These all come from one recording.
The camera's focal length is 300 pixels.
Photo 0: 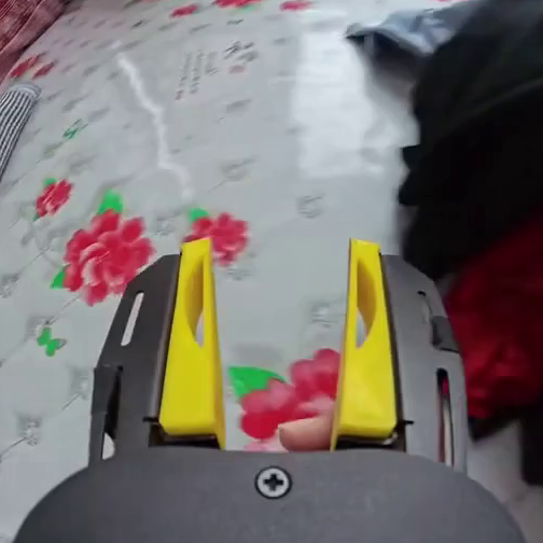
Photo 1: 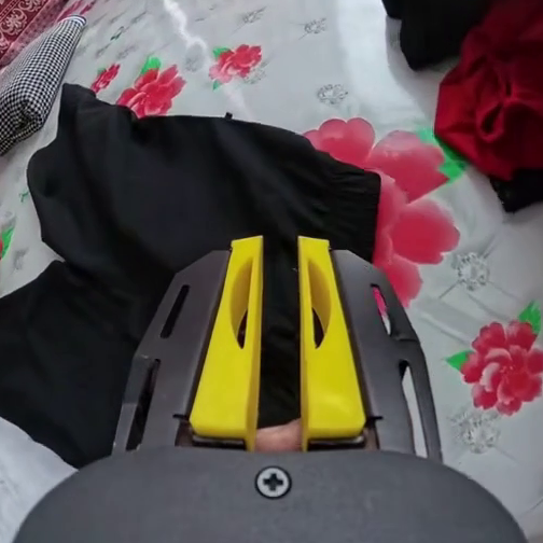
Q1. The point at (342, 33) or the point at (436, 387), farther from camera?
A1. the point at (342, 33)

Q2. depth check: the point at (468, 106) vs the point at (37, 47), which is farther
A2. the point at (37, 47)

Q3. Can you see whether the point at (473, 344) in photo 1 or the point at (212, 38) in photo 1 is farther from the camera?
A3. the point at (212, 38) in photo 1

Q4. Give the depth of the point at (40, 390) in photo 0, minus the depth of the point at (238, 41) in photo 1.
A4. -6.5 centimetres

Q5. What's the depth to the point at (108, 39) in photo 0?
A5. 67.8 centimetres

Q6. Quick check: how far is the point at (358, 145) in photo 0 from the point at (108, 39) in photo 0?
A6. 86.6 centimetres

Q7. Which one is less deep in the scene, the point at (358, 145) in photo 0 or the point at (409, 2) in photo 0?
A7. the point at (358, 145) in photo 0

